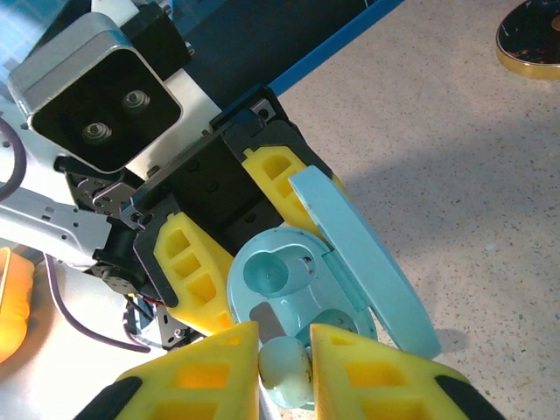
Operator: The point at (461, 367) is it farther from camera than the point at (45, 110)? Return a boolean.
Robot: true
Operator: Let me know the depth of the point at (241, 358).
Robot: around 70 millimetres
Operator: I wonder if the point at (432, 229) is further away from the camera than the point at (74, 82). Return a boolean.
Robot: true
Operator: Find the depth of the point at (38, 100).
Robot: around 127 millimetres
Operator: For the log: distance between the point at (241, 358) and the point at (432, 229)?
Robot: around 366 millimetres
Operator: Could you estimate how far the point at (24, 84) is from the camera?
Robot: around 130 millimetres
